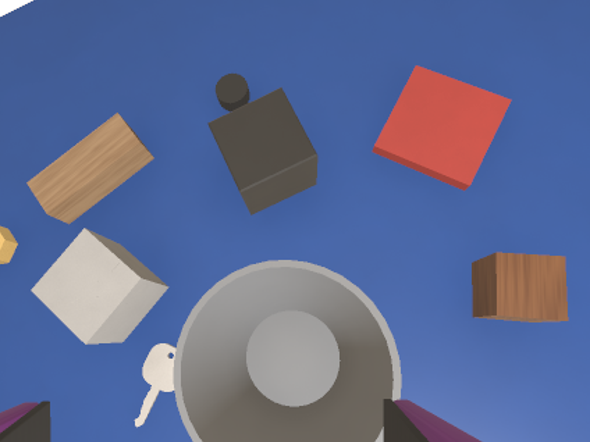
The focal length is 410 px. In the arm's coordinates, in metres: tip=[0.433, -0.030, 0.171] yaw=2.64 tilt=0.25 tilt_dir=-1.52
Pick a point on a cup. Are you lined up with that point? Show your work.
Cup: pixel (285, 377)
Going straight down, the gripper lands at: (267, 373)
Gap right in the image ≈ 0.010 m
Gap up in the image ≈ -0.002 m
Image right, in the arm's axes = (cos(yaw), sin(yaw)) = (cos(2.64), sin(2.64)) = (-0.877, 0.481)
Image up, in the arm's axes = (-sin(yaw), cos(yaw)) = (-0.481, -0.877)
Move = gap right * image right + gap up * image up = 0.010 * (-0.877, 0.481) + (-0.002) * (-0.481, -0.877) = (-0.008, 0.007) m
New position = tip + move = (0.433, -0.030) + (-0.008, 0.007) = (0.425, -0.023) m
Distance to move = sqrt((-0.008)^2 + 0.007^2) = 0.011 m
Lined up (within 0.02 m)? 0.011 < 0.02, so yes
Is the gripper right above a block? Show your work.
Block: pixel (99, 289)
Going straight down, the gripper lands at: (267, 373)
Gap right in the image ≈ -0.091 m
Gap up in the image ≈ 0.049 m
Image right, in the arm's axes = (cos(yaw), sin(yaw)) = (cos(2.64), sin(2.64)) = (-0.877, 0.481)
Image up, in the arm's axes = (-sin(yaw), cos(yaw)) = (-0.481, -0.877)
Move = gap right * image right + gap up * image up = -0.091 * (-0.877, 0.481) + 0.049 * (-0.481, -0.877) = (0.056, -0.087) m
New position = tip + move = (0.433, -0.030) + (0.056, -0.087) = (0.489, -0.117) m
Distance to move = sqrt(0.056^2 + (-0.087)^2) = 0.103 m
Lined up (within 0.02 m)? 0.103 >= 0.02, so no
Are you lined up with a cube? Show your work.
Cube: pixel (266, 150)
Going straight down, the gripper lands at: (267, 373)
Gap right in the image ≈ 0.005 m
Gap up in the image ≈ 0.126 m
Image right, in the arm's axes = (cos(yaw), sin(yaw)) = (cos(2.64), sin(2.64)) = (-0.877, 0.481)
Image up, in the arm's axes = (-sin(yaw), cos(yaw)) = (-0.481, -0.877)
Move = gap right * image right + gap up * image up = 0.005 * (-0.877, 0.481) + 0.126 * (-0.481, -0.877) = (-0.065, -0.108) m
New position = tip + move = (0.433, -0.030) + (-0.065, -0.108) = (0.368, -0.138) m
Distance to move = sqrt((-0.065)^2 + (-0.108)^2) = 0.126 m
Lined up (within 0.02 m)? 0.126 >= 0.02, so no
